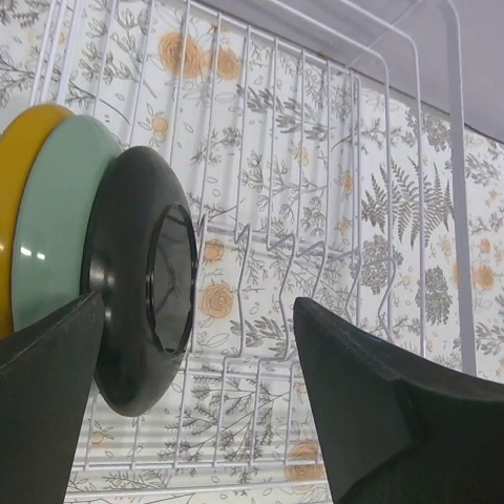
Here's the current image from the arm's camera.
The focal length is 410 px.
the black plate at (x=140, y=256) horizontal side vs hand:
left
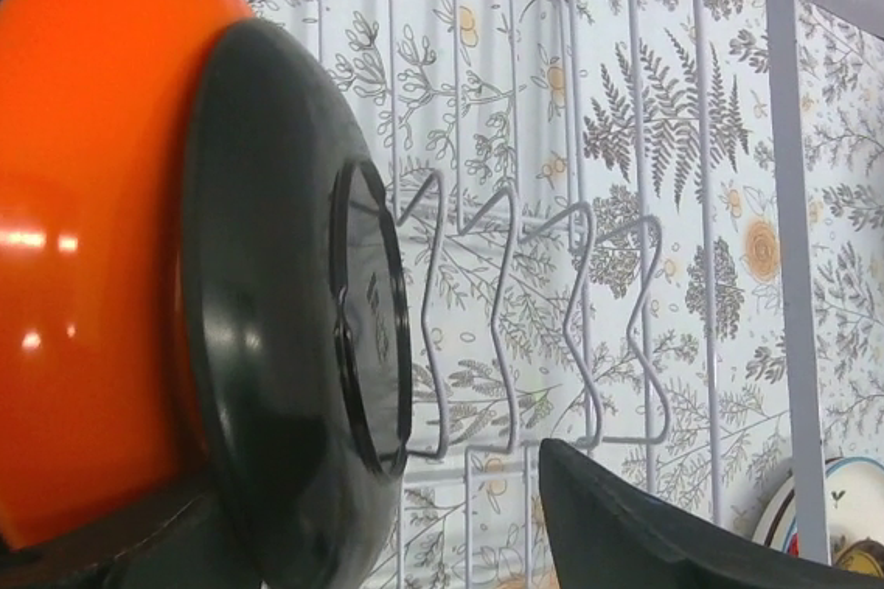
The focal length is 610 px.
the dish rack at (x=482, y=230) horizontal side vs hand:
right
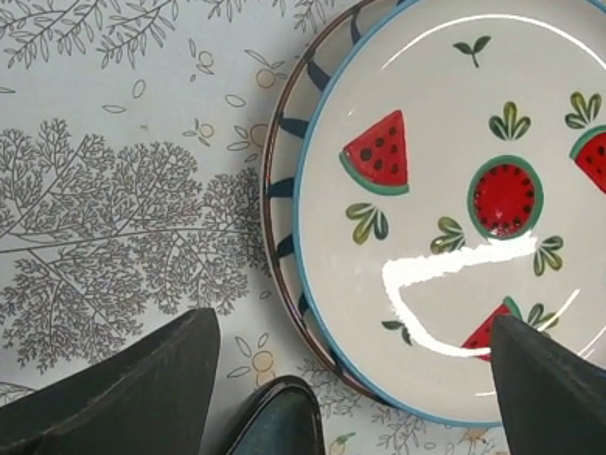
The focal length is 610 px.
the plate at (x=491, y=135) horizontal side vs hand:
right
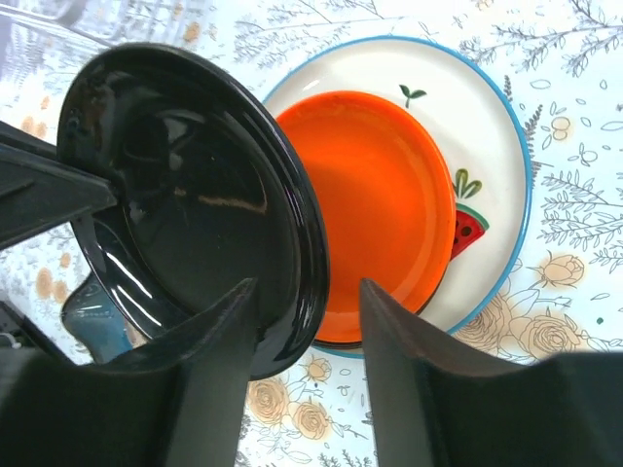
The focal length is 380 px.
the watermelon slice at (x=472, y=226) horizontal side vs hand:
right
